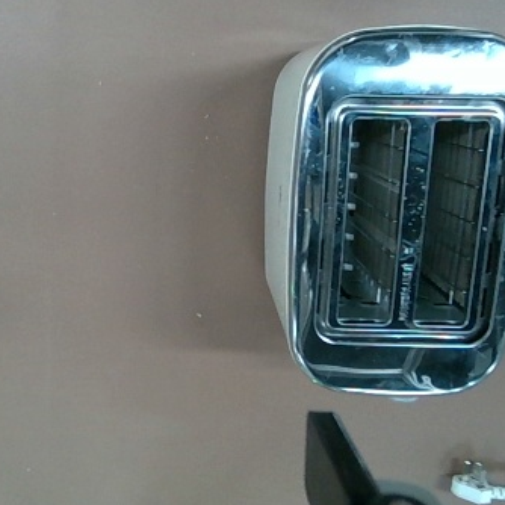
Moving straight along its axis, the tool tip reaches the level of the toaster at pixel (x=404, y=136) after 0.220 m.
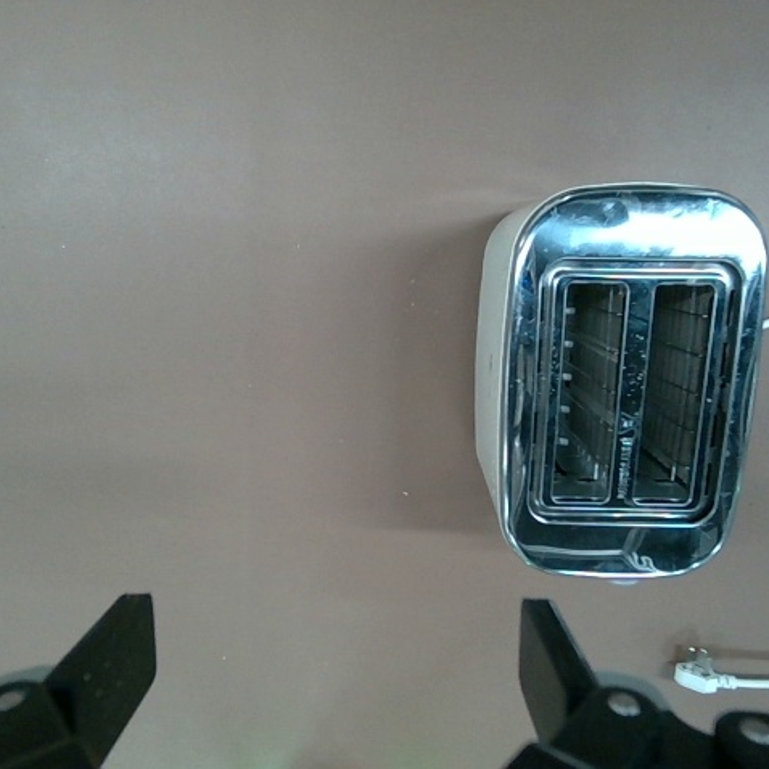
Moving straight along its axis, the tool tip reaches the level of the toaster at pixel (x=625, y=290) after 0.216 m.
